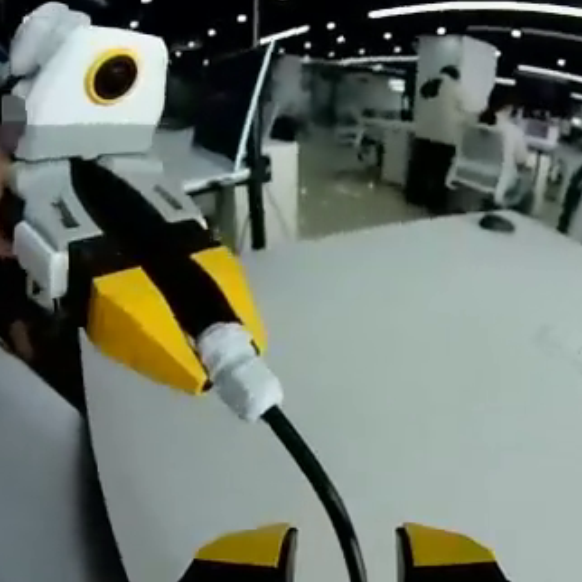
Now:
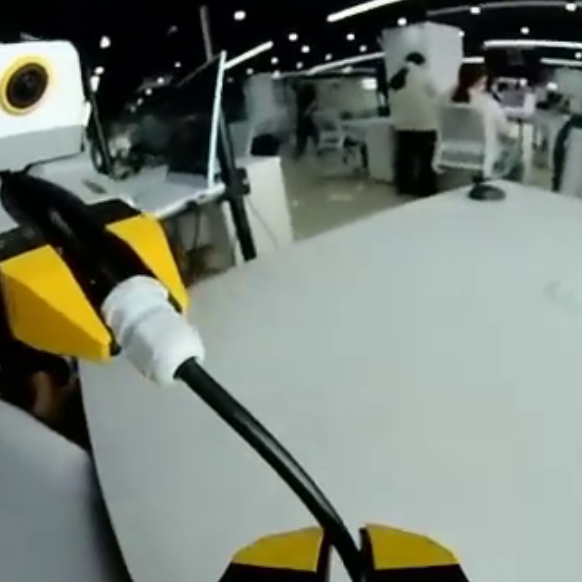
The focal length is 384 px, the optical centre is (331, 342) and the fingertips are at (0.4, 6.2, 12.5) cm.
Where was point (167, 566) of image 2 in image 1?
[154, 540]
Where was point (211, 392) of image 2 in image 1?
[288, 434]
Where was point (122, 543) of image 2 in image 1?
[110, 509]
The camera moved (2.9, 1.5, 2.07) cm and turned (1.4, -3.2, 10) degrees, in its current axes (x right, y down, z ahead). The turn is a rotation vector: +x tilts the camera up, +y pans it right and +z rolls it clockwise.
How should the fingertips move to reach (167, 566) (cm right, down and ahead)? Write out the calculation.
In image 1: (154, 540)
Lens distortion: too large to triangulate
Depth by eye ≈ 23.5 cm
Right of the camera ≈ -12.4 cm
Down from the camera ≈ 17.0 cm
Offset = (right, down, depth) − fingertips = (-12.4, 17.0, 23.5) − (0.4, 6.2, 12.5) = (-12.8, 10.8, 11.0) cm
Between the fingers? no
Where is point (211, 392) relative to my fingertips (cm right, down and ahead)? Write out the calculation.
In image 1: (288, 434)
Lens distortion: small
Without the rotation = (288, 434) rotated by (-1.4, 3.2, -10) degrees = (327, 448)
Shift in x = 327 − 211 = 116 px
Pixels from centre = 327 − 331 = -4 px
Depth = (focal length × move right − pixels from centre × move ahead) / shift = (384 × 2.9 − (-4) × 2.07) / 116 = (1113.6 − (-8.28)) / 116 = 1121.88 / 116 = 9.7 cm
Right of the camera = (x − centre x) × depth / focal length = (211 − 331) × 9.7 / 384 = -3.0 cm
Down from the camera = (y − centre y) × depth / focal length = (392 − 342) × 9.7 / 384 = 1.3 cm
Offset = (right, down, depth) − fingertips = (-3.0, 1.3, 9.7) − (0.4, 6.2, 12.5) = (-3.4, -4.9, -2.8) cm
Between the fingers? no
